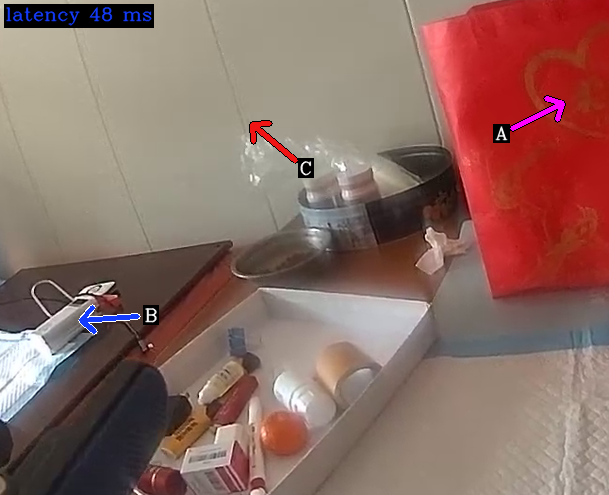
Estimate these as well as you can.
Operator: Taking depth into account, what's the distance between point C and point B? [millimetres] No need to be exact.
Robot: Taking depth into account, point C and point B are 518 mm apart.
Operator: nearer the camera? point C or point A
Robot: Point C and point A differ in depth, and the closer of them is point A.
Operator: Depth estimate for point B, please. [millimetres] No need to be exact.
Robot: From where the picture was taken, point B is about 1076 mm away.
